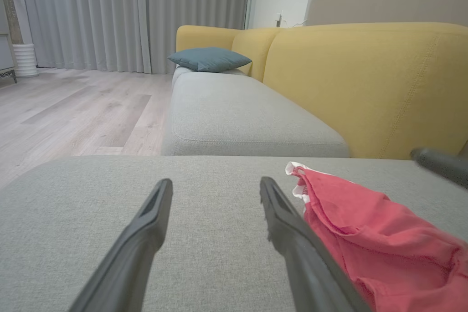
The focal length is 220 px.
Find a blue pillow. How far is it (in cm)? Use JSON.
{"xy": [203, 59], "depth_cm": 155.7}
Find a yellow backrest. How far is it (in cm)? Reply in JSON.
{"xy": [395, 81], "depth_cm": 56.9}
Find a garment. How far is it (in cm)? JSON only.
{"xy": [408, 264], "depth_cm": 16.7}
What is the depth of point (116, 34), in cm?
313.1
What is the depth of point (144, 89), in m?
2.47
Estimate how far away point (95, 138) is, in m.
1.29
